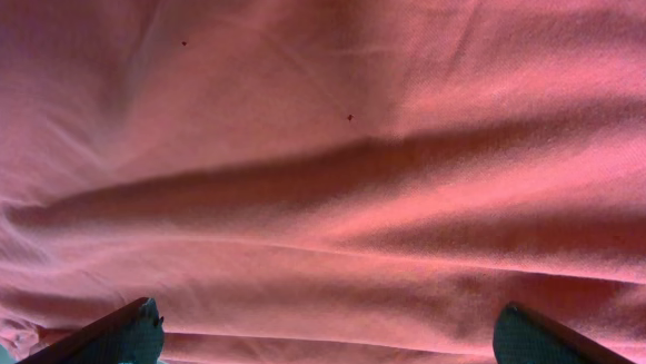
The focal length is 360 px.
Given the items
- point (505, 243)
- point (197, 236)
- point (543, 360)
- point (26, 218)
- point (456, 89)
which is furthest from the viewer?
point (26, 218)

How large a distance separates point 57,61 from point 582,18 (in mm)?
210

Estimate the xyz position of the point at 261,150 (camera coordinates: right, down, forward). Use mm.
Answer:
(-27, -14, 162)

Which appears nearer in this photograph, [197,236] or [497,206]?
[497,206]

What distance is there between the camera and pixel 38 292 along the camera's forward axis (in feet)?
0.945

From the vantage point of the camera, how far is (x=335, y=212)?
0.549ft

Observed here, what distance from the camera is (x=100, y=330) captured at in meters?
0.073

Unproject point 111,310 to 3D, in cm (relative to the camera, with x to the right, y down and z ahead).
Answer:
(-16.0, 9.7, 27.3)

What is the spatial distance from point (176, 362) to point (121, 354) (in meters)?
0.240

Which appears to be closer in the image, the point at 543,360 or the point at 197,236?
the point at 543,360

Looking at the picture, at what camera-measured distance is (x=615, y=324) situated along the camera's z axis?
15.7 cm

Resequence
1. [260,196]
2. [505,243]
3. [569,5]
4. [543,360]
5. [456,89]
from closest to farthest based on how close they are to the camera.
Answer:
1. [543,360]
2. [569,5]
3. [456,89]
4. [505,243]
5. [260,196]

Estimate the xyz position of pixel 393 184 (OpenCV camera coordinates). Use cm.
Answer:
(3.0, 0.1, 15.2)

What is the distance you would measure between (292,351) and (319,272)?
0.079 metres

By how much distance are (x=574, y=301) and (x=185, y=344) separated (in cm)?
24.5

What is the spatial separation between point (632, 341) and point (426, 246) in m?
0.103

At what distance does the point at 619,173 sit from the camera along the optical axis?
12.5 centimetres

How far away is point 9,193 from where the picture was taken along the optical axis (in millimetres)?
230

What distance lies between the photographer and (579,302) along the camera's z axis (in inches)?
6.14

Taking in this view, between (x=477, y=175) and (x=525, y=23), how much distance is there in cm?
5.5

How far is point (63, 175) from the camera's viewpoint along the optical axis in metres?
0.207

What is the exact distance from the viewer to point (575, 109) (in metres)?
0.119
